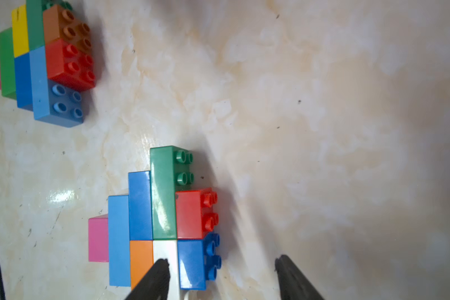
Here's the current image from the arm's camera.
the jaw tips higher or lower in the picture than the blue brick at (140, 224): lower
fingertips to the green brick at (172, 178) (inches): 2.7
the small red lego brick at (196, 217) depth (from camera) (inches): 5.3
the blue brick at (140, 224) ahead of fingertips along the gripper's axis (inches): 1.8
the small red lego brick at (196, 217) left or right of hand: left
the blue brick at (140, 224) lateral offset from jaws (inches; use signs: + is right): -2.5
